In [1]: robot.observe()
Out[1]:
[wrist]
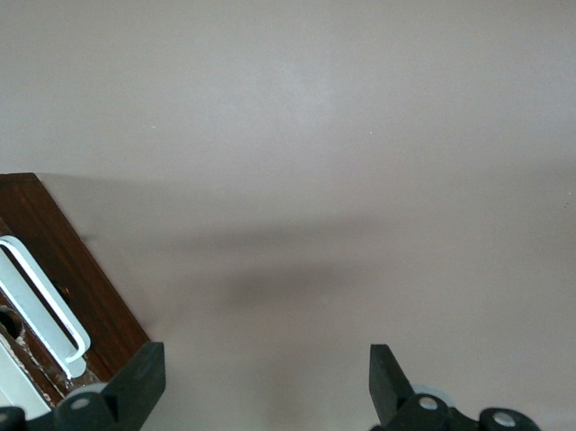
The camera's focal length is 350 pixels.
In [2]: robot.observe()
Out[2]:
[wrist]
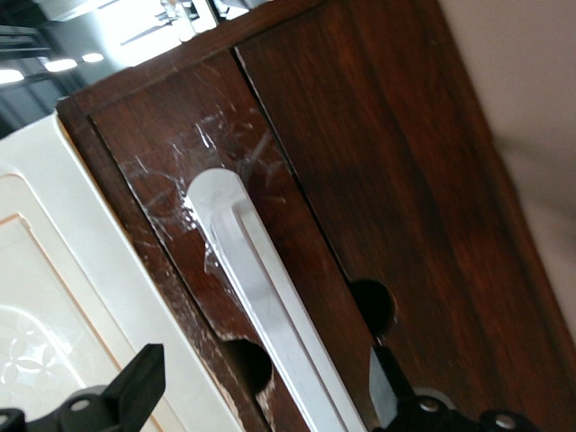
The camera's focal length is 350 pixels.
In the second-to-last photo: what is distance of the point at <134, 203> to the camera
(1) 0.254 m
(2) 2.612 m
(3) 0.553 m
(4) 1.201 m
3

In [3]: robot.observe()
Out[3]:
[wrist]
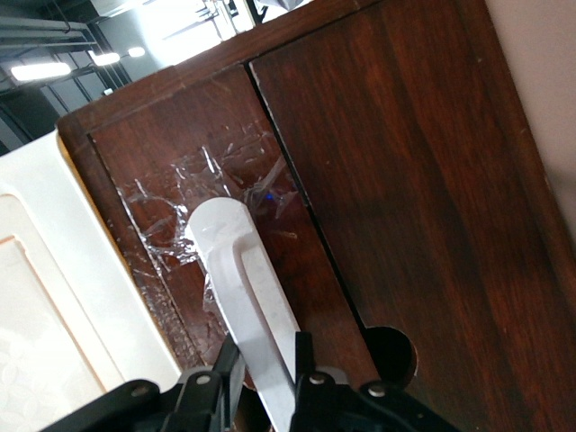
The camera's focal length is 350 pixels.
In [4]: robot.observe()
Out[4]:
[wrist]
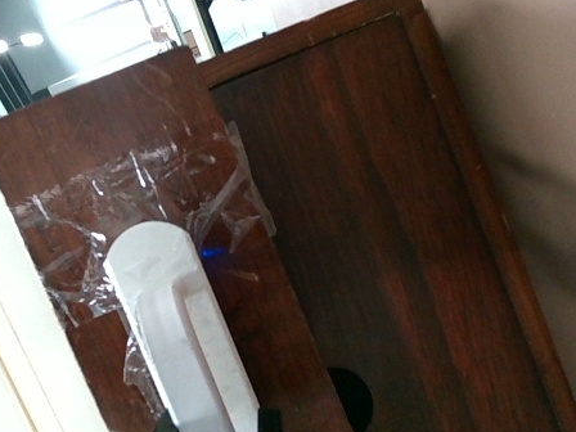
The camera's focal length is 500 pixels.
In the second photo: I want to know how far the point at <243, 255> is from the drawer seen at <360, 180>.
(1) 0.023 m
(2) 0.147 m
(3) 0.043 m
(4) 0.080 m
4

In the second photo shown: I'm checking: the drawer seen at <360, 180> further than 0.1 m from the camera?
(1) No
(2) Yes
2

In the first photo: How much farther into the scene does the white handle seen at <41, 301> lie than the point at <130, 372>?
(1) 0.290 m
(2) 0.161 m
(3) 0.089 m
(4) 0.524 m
1

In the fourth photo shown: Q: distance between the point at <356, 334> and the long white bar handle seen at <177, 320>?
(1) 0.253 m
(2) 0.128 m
2

